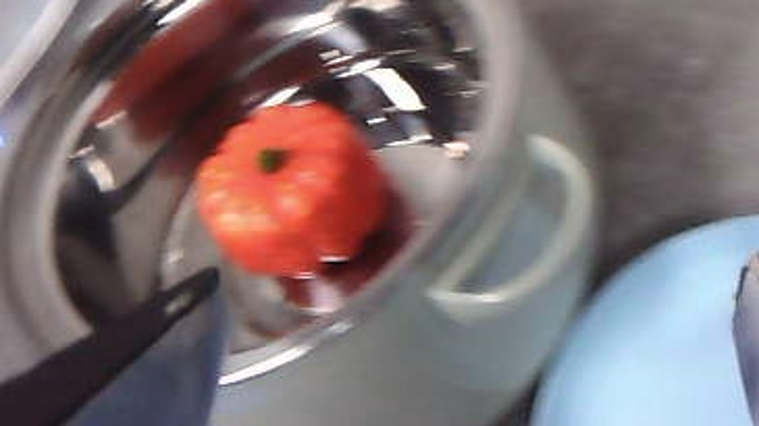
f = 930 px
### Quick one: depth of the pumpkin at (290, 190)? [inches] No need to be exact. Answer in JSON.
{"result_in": 15}

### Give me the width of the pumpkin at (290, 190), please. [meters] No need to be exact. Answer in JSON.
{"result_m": 0.08}

